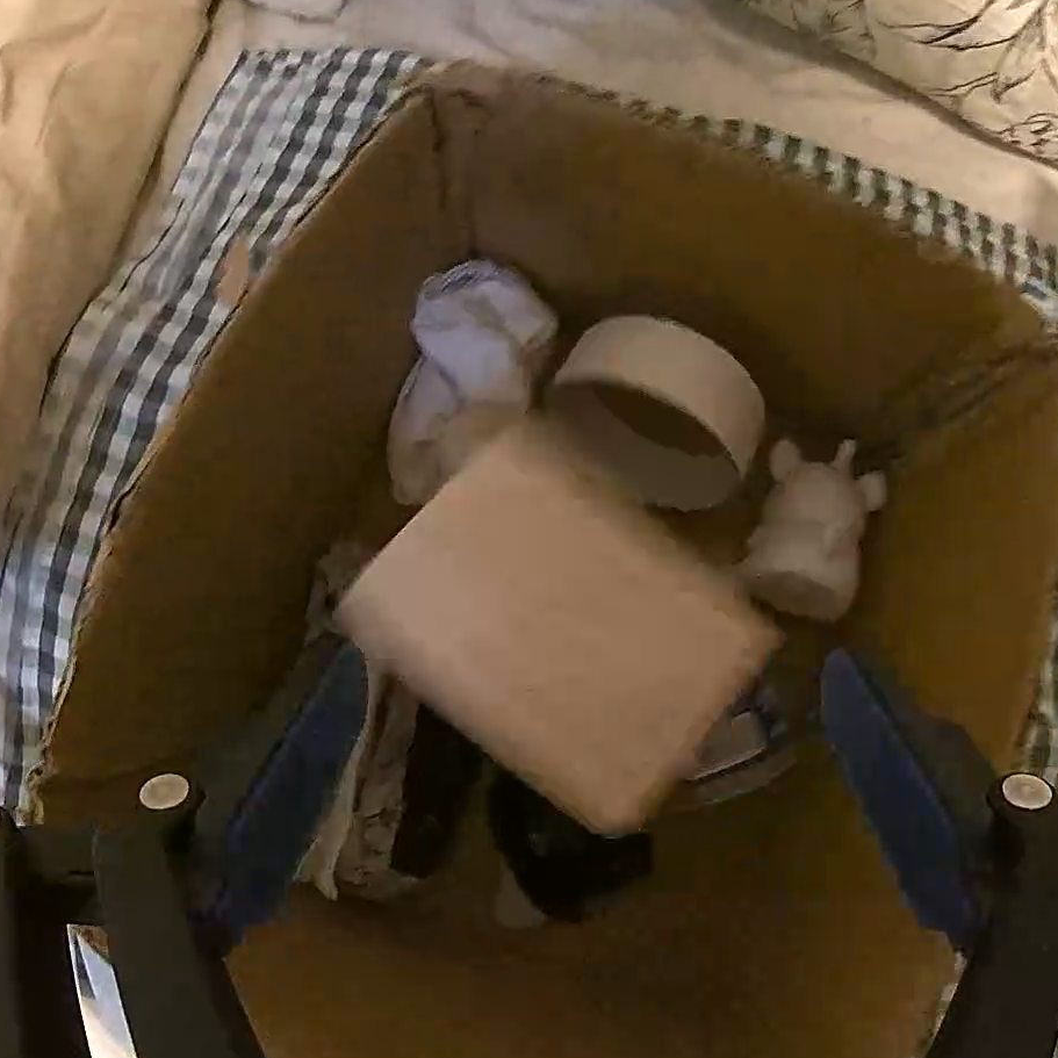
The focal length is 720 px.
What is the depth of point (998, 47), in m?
0.328
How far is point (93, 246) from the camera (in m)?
0.281
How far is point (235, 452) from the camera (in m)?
0.177
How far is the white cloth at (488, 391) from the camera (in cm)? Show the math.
Actual span ≈ 4.9 cm
Endpoints: (409, 374), (532, 401)
Span in pixels = √((532 - 409)² + (401 - 374)²) = 126 px
Distance from the camera = focal length · actual span / span in pixels = 720 · 4.9 / 126 = 28.0 cm
